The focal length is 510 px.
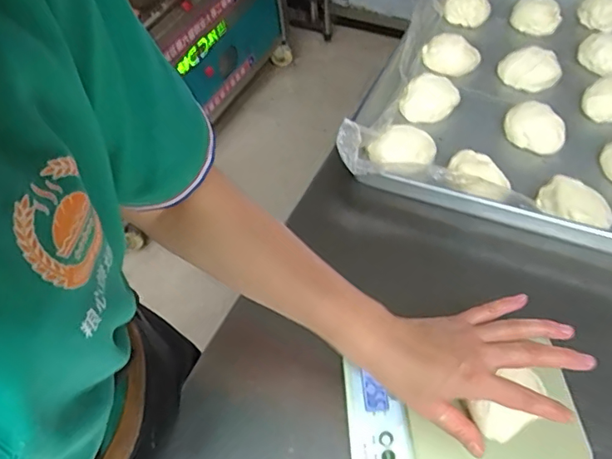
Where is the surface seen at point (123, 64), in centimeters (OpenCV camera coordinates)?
(-9.1, -8.2, 26.0)

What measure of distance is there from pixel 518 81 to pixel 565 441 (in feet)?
1.644

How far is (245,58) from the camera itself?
6.533 ft

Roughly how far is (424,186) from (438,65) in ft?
0.887

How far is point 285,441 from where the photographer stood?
1.519 feet

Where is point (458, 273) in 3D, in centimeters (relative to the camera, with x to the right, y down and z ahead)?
(19.2, 5.6, 62.9)

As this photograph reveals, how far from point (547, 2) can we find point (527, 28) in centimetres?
4.7

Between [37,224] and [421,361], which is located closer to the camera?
[37,224]

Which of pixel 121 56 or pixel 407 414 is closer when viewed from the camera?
pixel 121 56

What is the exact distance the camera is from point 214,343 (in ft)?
1.922

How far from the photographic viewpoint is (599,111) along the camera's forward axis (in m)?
0.660

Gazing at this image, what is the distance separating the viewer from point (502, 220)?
1.905ft

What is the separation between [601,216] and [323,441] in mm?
379

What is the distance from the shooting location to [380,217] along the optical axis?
2.125 ft

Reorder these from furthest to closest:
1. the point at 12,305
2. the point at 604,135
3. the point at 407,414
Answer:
1. the point at 604,135
2. the point at 407,414
3. the point at 12,305

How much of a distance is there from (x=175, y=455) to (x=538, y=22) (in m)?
0.792

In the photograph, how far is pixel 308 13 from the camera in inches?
100.03

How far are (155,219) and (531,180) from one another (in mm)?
481

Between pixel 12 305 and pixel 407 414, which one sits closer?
pixel 12 305

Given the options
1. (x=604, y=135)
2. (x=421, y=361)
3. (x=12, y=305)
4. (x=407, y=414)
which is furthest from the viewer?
(x=604, y=135)

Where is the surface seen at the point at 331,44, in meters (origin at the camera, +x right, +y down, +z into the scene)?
(0.130, -0.920, 2.549)

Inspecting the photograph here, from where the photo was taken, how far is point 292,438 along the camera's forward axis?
0.464 meters

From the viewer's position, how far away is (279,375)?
562 mm
